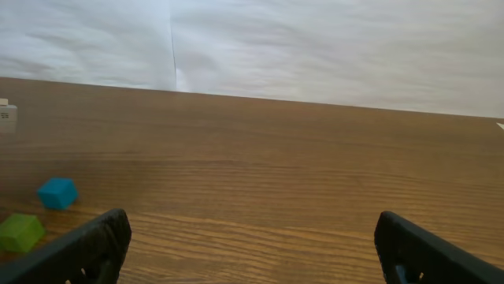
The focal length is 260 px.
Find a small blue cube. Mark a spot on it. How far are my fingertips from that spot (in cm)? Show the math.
Where the fingertips would meet: at (251, 224), depth ~ 9.9 cm
Small blue cube: at (58, 194), depth ~ 30.6 cm
Ahead = object depth - fingertip depth = 30.6 - 9.9 = 20.7 cm
Right of the fingertips ~ -23.0 cm
Down from the fingertips ~ 2.9 cm
Straight-line distance = sqrt(ahead**2 + right**2 + down**2) = sqrt(20.7**2 + (-23.0)**2 + 2.9**2) = 31.1 cm
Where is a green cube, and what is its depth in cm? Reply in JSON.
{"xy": [21, 229], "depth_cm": 25.6}
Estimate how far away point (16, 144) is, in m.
0.423
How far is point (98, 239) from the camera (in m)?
0.080
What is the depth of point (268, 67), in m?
0.596
